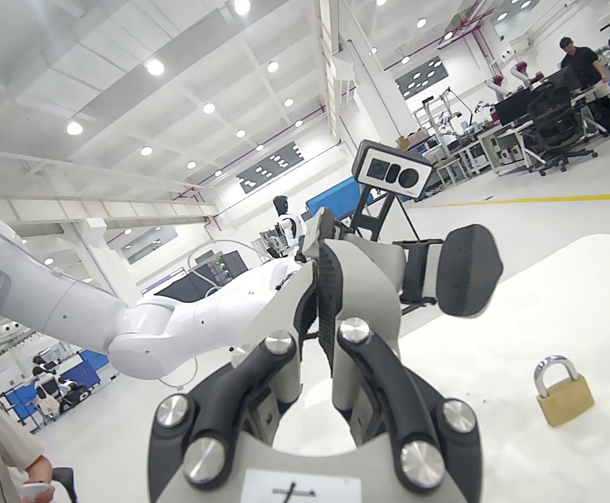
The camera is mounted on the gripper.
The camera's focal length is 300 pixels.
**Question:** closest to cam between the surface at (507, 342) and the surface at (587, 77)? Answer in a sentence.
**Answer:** The closer one is the surface at (507, 342).

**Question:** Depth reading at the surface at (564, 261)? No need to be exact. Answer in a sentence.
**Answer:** It's about 467 mm away.

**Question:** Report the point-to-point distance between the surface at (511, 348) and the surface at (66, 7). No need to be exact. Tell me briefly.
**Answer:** 3712 mm or so.

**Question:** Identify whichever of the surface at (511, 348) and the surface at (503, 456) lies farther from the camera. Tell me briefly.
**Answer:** The surface at (511, 348), by depth.

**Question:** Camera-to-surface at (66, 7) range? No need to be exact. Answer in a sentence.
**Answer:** The surface at (66, 7) sits about 2308 mm away.

